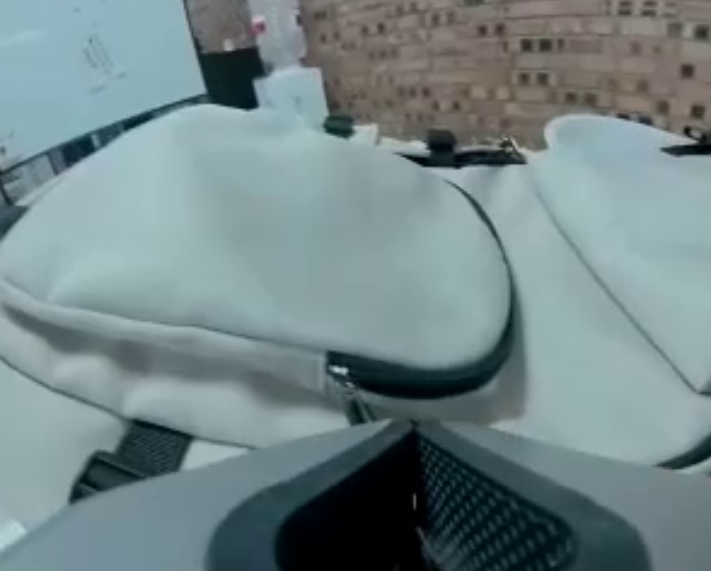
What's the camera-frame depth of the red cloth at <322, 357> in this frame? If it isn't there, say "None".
None
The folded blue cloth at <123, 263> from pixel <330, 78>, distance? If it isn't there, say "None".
None
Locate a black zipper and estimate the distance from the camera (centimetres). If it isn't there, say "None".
<438, 381>, 14.4 centimetres
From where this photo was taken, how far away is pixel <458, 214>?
roughly 26.2 centimetres
